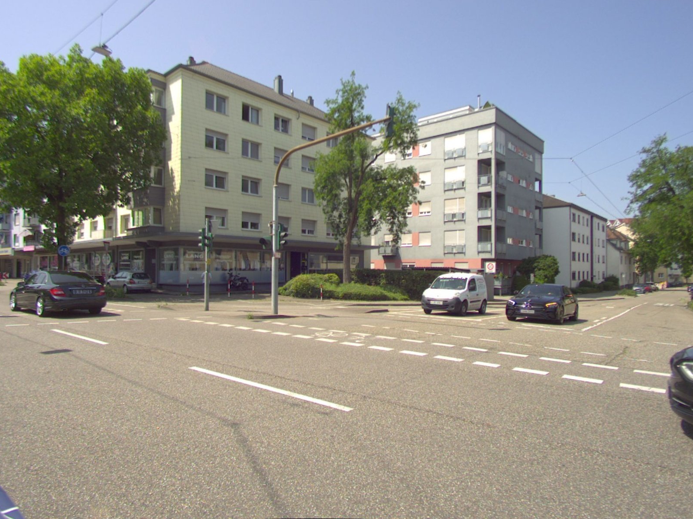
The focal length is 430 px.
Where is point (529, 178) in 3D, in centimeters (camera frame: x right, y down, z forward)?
(2367, -1019, 5776)

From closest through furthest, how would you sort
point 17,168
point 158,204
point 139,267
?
point 17,168 → point 158,204 → point 139,267

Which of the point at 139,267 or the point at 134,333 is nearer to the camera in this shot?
the point at 134,333

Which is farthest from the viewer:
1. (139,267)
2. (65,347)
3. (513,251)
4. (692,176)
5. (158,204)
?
(513,251)

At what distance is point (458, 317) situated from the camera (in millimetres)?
17776

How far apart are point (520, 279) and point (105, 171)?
4901 centimetres

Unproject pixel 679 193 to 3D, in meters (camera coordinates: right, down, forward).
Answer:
(28.65, -5.56, 39.32)

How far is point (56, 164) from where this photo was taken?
24.4m

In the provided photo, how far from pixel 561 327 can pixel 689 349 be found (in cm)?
437

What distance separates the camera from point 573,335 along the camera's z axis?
1387 cm

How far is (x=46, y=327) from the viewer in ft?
40.2

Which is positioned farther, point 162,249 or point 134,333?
point 162,249

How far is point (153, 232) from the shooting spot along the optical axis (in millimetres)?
30062

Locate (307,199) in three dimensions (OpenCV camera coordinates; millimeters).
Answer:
(-3636, -5395, 39524)

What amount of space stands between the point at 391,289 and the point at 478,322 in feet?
50.4

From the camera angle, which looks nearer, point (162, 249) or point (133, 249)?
point (162, 249)

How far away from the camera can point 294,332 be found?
39.0ft

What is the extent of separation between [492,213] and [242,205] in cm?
2846

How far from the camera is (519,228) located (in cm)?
5445

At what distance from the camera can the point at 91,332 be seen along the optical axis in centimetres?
1119

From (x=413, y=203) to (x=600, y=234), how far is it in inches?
2563

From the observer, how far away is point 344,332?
12.3 metres

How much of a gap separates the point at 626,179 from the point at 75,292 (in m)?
44.3
